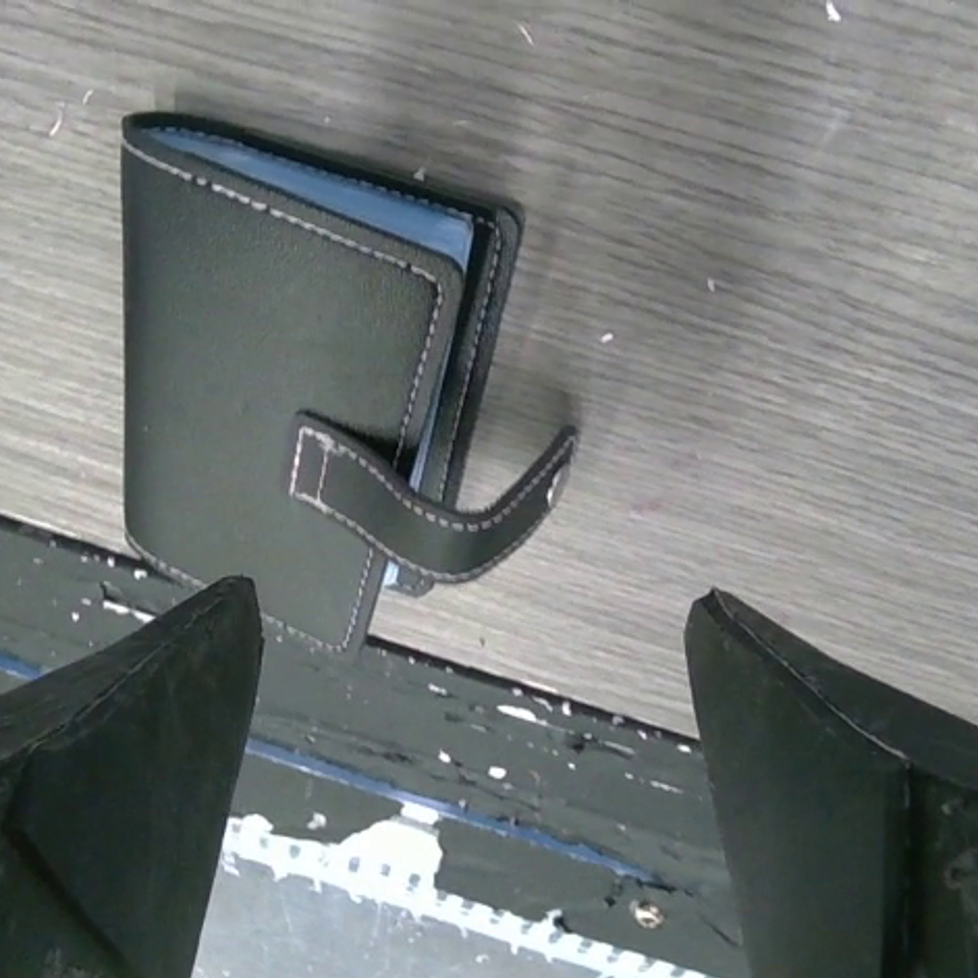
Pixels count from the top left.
* **fingertips to the strap along approach axis:** 2.3 cm
* **the card holder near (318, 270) depth along approach from fingertips:** 5.4 cm
* **L/R offset from the jaws to the strap:** 0.7 cm left
* **sideways alignment to the card holder:** 2.8 cm left
